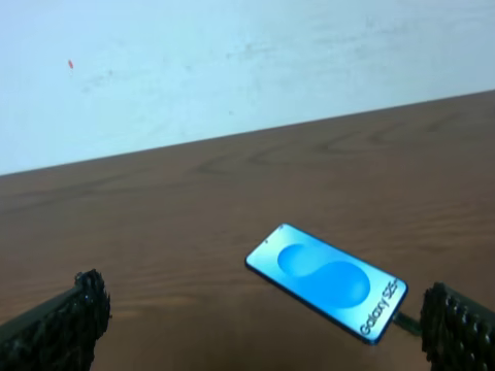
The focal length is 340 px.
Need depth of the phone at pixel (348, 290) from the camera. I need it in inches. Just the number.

12.6

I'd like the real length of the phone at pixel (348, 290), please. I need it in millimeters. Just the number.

153

